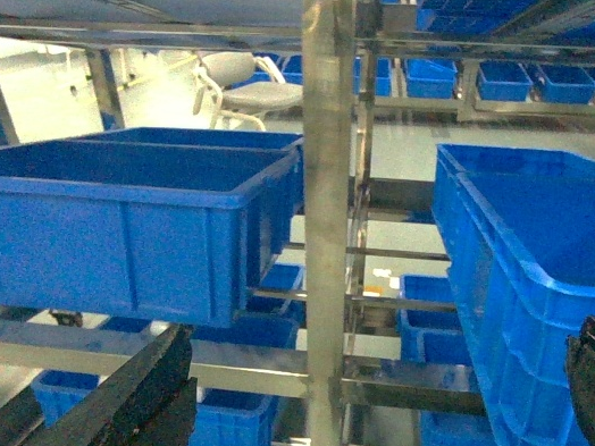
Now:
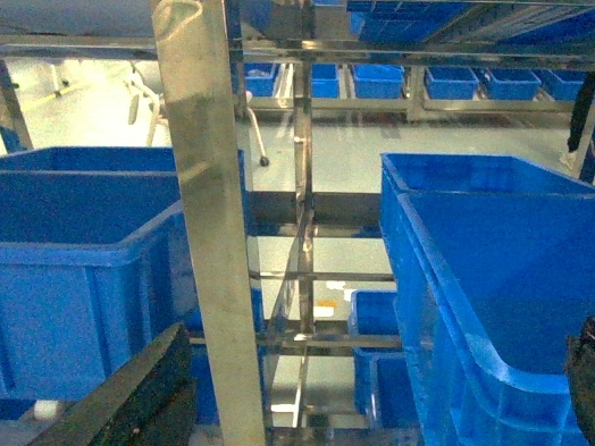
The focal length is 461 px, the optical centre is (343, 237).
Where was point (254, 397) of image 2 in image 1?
[338, 320]
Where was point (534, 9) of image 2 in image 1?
[591, 4]
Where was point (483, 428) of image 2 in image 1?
[530, 335]
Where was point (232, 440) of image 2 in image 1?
[315, 356]
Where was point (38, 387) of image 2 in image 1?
[155, 310]
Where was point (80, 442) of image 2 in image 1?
on the gripper
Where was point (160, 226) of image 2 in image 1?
[257, 184]
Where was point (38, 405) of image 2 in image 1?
[153, 325]
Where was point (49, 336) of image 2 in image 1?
[169, 266]
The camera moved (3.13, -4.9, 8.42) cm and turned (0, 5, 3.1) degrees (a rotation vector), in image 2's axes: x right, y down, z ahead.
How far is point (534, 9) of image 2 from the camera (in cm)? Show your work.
Same point in image 1: (591, 4)
Lens distortion: small
Without the rotation = (591, 4) rotated by (0, -5, -3.1) degrees = (529, 2)
Parallax in y = 2 − 9 = -7 px, too small to triangulate
Estimated depth ≈ 30.9 cm
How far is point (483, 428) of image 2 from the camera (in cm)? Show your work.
Same point in image 1: (530, 335)
Lens distortion: small
Without the rotation = (530, 335) rotated by (0, -5, -3.1) degrees = (489, 323)
Parallax in y = 323 − 428 = -105 px
Pixels from centre = 323 − 237 = 86 px
Depth = (focal length × move down − pixels from centre × move ahead) / parallax = (461 × (-4.9) − 86 × 8.42) / (-105) = (-2258.9 − 724.12) / (-105) = -2983.02 / (-105) = 28.4 cm
